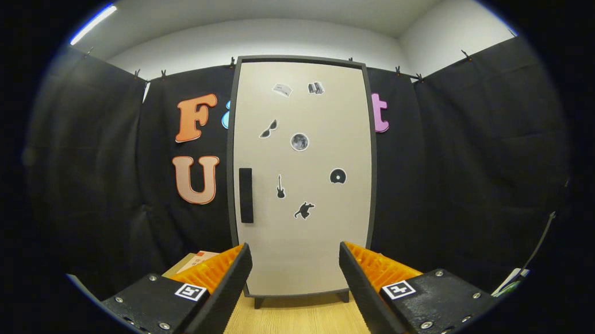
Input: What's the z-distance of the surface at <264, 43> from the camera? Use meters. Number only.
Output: 1.077
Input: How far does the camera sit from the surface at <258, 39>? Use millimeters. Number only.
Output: 1074
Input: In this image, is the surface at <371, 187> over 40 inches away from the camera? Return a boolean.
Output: false
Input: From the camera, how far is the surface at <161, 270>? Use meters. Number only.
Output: 0.791
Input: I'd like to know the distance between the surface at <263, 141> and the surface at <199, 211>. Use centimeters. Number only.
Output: 84.5
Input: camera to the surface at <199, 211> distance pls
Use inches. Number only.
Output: 38.1
